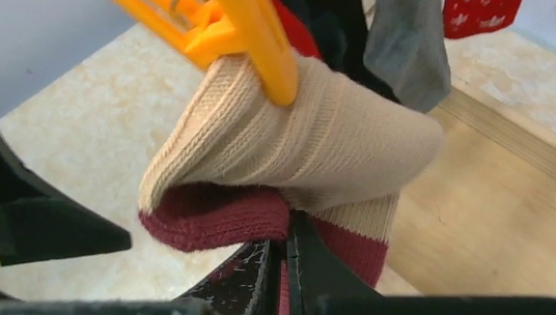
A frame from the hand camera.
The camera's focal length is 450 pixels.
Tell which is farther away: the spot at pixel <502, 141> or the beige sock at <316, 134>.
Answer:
spot at pixel <502, 141>
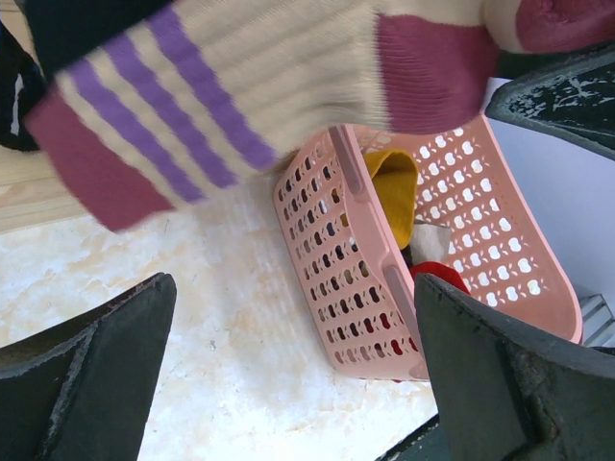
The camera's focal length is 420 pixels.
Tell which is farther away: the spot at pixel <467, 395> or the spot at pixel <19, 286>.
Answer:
spot at pixel <19, 286>
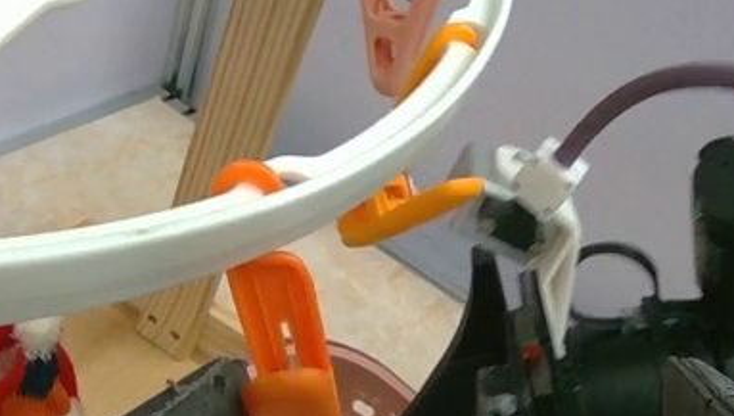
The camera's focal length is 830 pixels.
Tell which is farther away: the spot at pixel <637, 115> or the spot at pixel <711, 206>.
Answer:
spot at pixel <637, 115>
